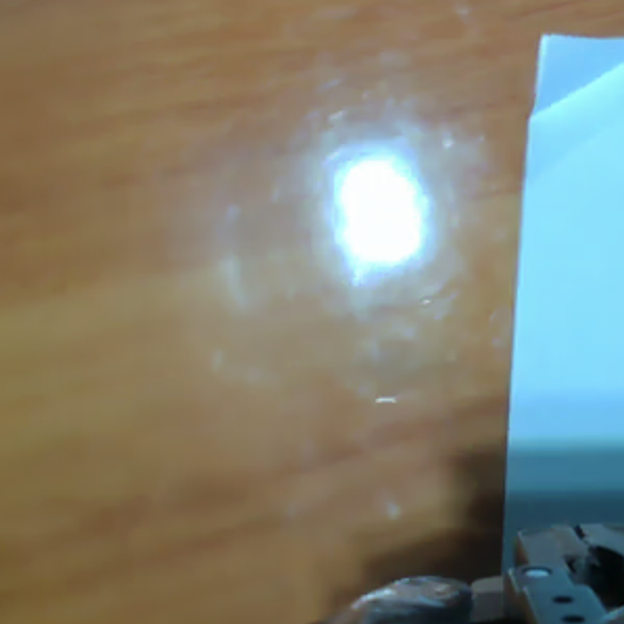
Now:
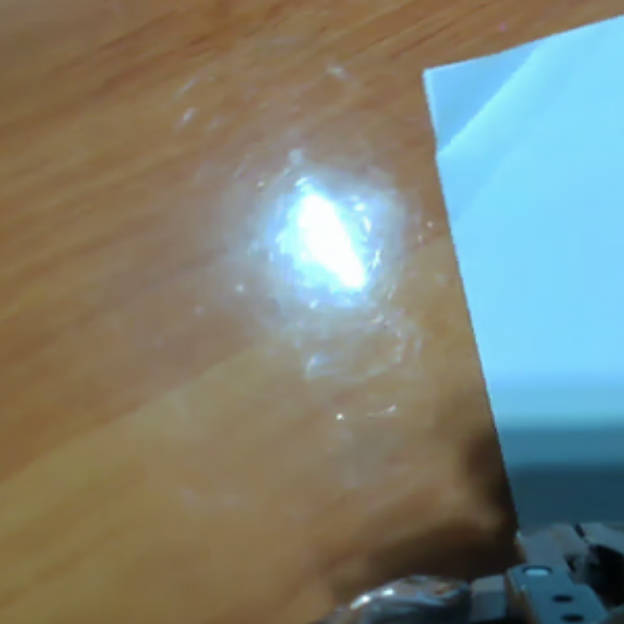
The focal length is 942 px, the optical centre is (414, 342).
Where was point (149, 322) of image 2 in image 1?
[228, 190]
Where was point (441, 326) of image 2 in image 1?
[488, 272]
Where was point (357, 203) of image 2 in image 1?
[447, 139]
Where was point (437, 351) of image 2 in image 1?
[477, 294]
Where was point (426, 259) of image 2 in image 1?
[493, 208]
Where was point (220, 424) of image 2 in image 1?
[264, 300]
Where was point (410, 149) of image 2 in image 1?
[507, 104]
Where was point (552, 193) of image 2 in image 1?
out of view
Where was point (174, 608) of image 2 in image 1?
[176, 450]
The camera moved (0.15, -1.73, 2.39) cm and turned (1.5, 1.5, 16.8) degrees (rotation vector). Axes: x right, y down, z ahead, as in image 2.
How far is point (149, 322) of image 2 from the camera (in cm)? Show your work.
Match in image 1: (228, 190)
Lens distortion: small
Corrected for the turn = (228, 190) rotated by (-1.5, -1.5, -16.8) degrees = (171, 278)
Disparity in y = 278 - 322 = -44 px
Pixels from centre = 278 - 342 = -64 px
Depth = (focal length · move down - pixels from centre · move ahead) / disparity = (942 · (-1.73) - (-64) · 2.39) / (-44) = (-1629.66 - (-152.96)) / (-44) = -1476.7 / (-44) = 33.6 cm
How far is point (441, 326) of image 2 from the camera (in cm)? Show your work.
Match in image 1: (488, 272)
Lens distortion: small
Corrected for the turn = (488, 272) rotated by (-1.5, -1.5, -16.8) degrees = (444, 282)
Disparity in y = 282 - 326 = -44 px
Pixels from centre = 282 - 342 = -60 px
Depth = (focal length · move down - pixels from centre · move ahead) / disparity = (942 · (-1.73) - (-60) · 2.39) / (-44) = (-1629.66 - (-143.4)) / (-44) = -1486.26 / (-44) = 33.8 cm
